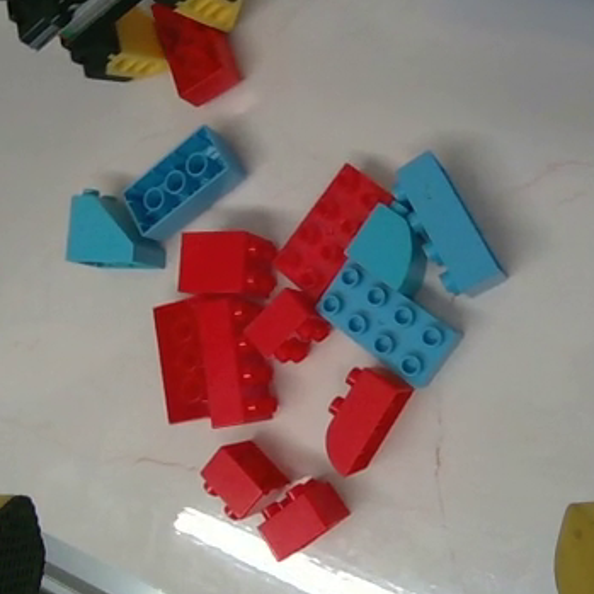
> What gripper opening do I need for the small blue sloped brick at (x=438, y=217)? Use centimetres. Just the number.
2
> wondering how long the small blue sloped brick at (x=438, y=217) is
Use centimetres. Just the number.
7
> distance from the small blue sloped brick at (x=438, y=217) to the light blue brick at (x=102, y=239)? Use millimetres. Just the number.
186
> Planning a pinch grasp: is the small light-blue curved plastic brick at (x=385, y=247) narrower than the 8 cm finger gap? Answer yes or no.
yes
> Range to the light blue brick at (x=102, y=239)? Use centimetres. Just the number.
37
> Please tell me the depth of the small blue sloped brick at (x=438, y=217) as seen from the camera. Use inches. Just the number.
12
